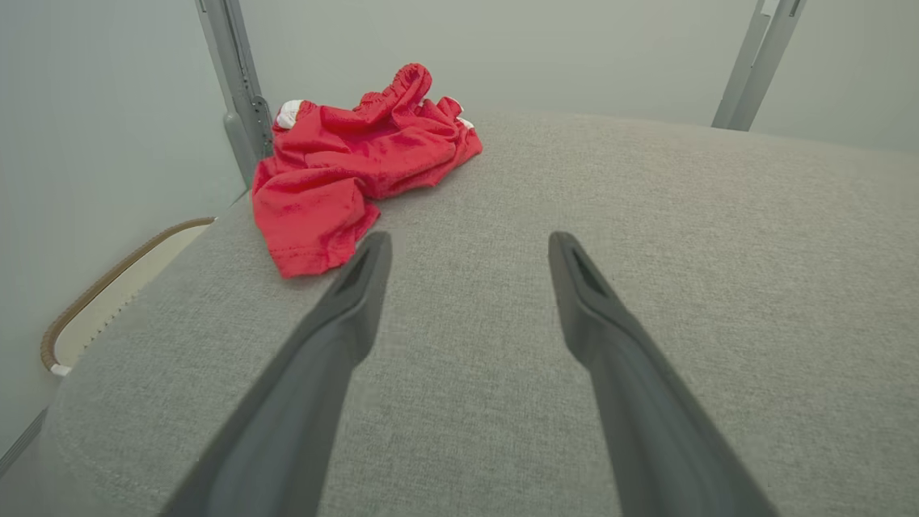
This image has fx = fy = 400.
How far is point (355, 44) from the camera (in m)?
0.799
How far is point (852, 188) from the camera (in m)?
0.343
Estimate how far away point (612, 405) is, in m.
0.069
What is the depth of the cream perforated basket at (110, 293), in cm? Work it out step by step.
Real span ≈ 26.5 cm
Endpoints: (44, 364), (178, 223)
Apparent span = √((178 − 44)² + (364 − 223)²) = 195 px
Distance = focal length × real span / apparent span = 400 × 26.5 / 195 = 54.4 cm
